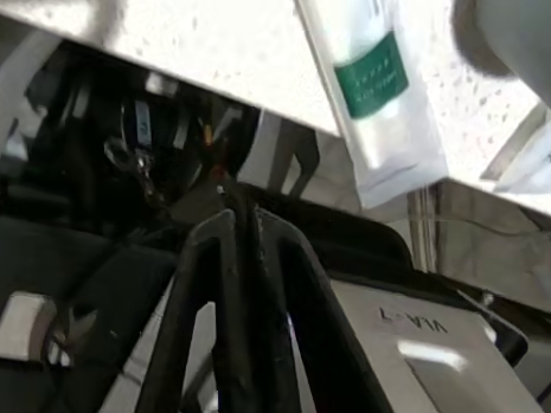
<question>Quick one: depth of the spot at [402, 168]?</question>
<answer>14.1 inches</answer>
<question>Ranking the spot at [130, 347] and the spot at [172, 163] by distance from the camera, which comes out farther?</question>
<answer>the spot at [172, 163]</answer>
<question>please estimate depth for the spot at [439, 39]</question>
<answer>12.9 inches</answer>
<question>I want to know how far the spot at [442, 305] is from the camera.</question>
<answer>22.6 inches</answer>
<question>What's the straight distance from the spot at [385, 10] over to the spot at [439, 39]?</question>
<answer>1.3 inches</answer>
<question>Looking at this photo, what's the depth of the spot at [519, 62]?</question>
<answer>11.9 inches</answer>
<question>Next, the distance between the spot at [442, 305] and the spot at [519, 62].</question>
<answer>11.9 inches</answer>
